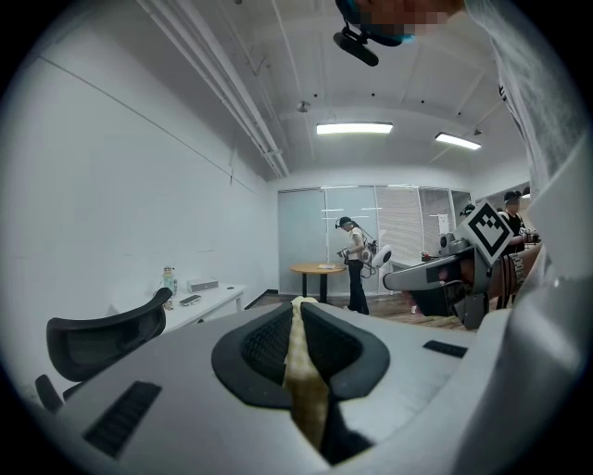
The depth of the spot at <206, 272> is 1.39 meters.
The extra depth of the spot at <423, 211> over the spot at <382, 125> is 0.95 meters.
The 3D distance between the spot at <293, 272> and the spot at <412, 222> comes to 2.90 meters.
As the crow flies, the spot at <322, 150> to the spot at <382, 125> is 1.62 meters.
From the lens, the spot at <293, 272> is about 2.98 meters away.
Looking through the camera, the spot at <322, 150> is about 3.01 meters away.
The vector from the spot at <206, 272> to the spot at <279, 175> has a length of 2.55 meters.
